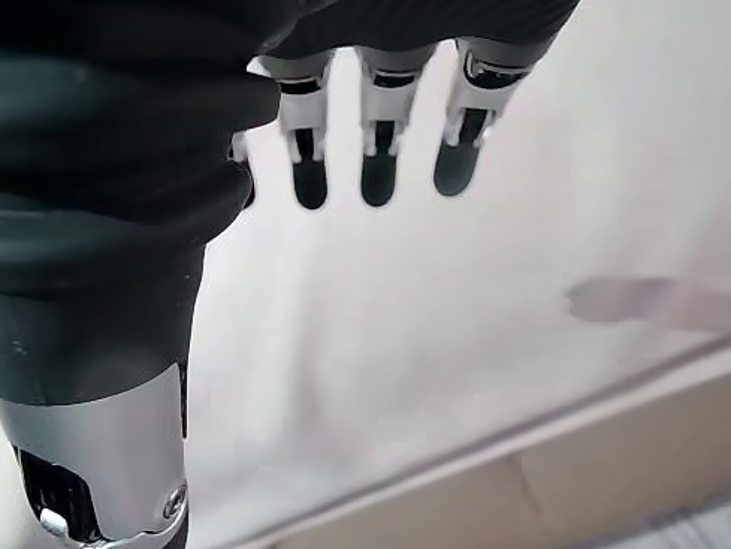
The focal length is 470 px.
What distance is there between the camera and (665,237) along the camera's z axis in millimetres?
297

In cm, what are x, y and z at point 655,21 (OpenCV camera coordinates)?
(12.4, -10.8, 23.2)

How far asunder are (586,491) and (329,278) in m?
0.275

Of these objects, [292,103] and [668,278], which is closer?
[292,103]

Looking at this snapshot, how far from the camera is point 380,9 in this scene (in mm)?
96

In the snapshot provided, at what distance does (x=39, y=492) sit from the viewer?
0.209 ft

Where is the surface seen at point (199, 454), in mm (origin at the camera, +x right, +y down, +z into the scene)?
(-116, 126, 311)

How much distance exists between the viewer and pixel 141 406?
6.4 cm

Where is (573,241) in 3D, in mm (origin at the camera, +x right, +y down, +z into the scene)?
(116, -17, 287)

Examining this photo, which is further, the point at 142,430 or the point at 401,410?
the point at 401,410

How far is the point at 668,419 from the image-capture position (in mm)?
381

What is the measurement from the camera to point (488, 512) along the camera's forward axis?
37.9cm

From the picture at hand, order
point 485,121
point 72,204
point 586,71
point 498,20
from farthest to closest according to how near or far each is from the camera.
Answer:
point 586,71
point 485,121
point 498,20
point 72,204

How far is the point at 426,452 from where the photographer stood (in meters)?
0.365

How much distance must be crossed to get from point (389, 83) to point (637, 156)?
182 millimetres

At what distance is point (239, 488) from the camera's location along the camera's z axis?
0.339 m

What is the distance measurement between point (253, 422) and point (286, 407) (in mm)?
26

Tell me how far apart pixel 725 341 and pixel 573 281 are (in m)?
0.148

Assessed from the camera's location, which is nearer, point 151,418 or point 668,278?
point 151,418

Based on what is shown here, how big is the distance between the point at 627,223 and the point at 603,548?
0.452 m

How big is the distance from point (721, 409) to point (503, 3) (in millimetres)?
398

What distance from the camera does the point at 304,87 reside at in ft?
0.448

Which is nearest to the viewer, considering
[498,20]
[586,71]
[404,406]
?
[498,20]
